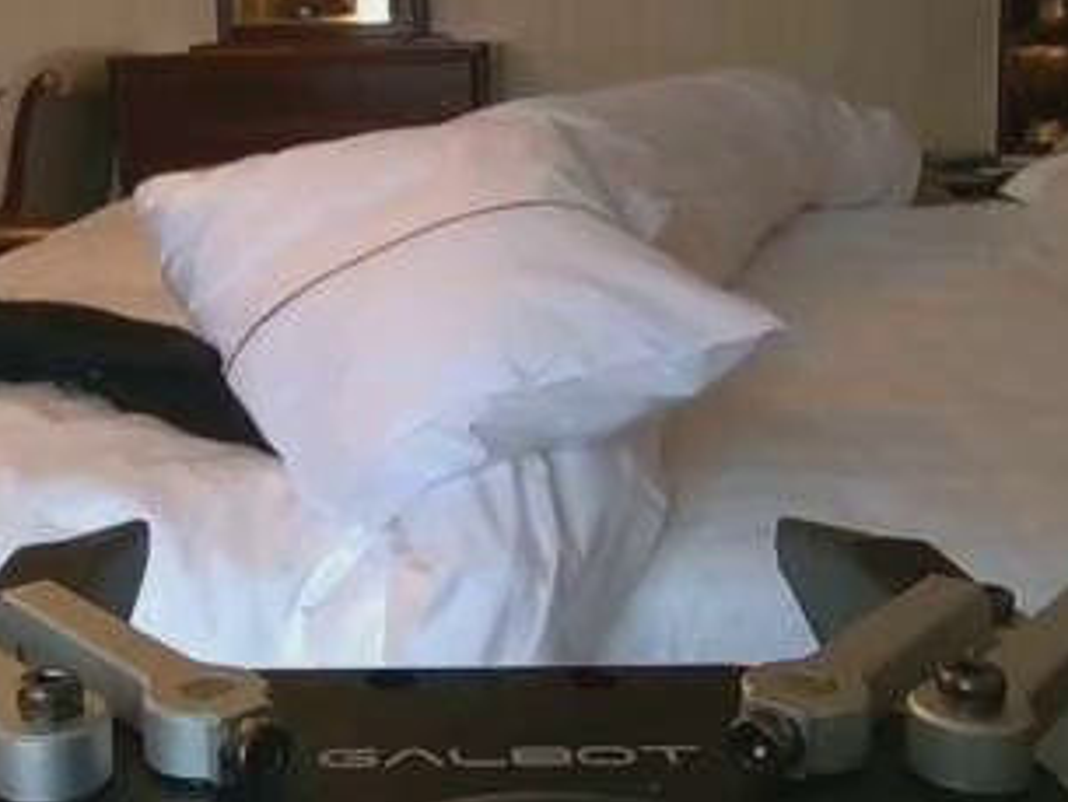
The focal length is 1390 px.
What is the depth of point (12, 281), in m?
1.80
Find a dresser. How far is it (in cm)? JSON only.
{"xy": [201, 106], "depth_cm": 400.7}
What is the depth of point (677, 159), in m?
1.69
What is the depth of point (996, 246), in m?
2.00
